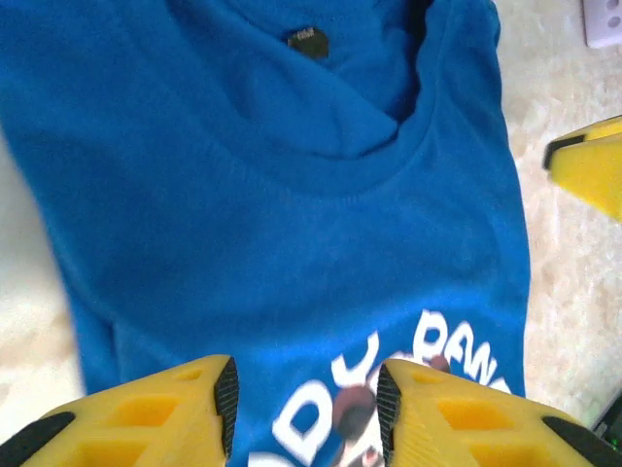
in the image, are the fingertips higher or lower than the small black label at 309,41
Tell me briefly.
The fingertips are lower in the image.

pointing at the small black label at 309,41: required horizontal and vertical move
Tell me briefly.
Just 0 millimetres right and 76 millimetres up.

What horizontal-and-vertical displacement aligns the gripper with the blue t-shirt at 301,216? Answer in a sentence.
The offset is 3 millimetres left and 9 millimetres up.

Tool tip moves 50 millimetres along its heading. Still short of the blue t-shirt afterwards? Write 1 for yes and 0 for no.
1

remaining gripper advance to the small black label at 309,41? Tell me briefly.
Looks like 111 millimetres.

